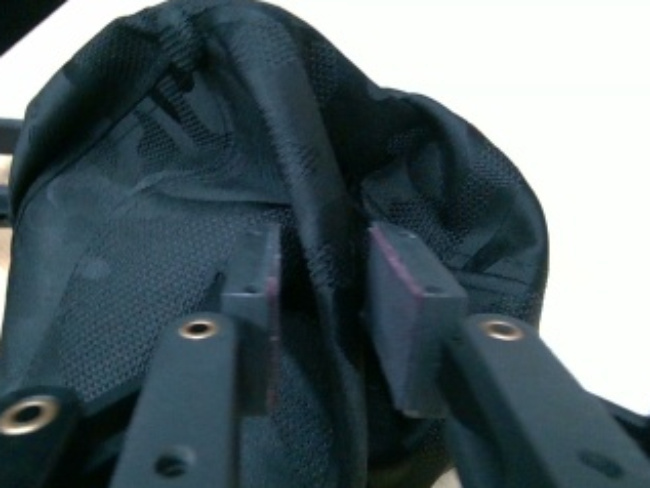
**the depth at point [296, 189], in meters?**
Approx. 0.094 m

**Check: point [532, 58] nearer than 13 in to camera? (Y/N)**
Y

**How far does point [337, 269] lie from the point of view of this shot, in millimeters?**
Approx. 92 mm

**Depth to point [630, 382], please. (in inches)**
Approx. 5.4 in

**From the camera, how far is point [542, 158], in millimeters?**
Approx. 184 mm

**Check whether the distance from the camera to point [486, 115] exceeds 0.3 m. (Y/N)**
N

